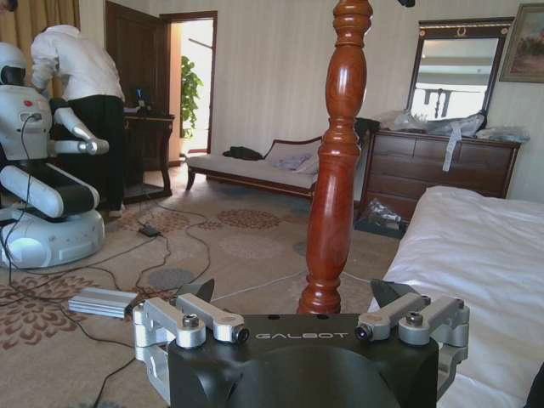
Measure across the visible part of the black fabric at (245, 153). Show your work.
Physical span ≈ 41.4 cm
Opposite edges: (228, 150), (262, 156)
Apparent span = √((262 - 228)² + (156 - 150)²) = 35 px
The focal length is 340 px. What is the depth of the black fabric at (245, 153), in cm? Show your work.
Depth = focal length × physical span / apparent span = 340 × 41.4 / 35 = 402.2 cm
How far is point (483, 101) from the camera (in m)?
3.01
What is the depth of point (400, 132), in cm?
296.8
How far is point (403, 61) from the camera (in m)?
3.26
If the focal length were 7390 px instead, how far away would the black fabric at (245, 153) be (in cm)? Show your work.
Depth = focal length × physical span / apparent span = 7390 × 41.4 / 35 = 8741.3 cm
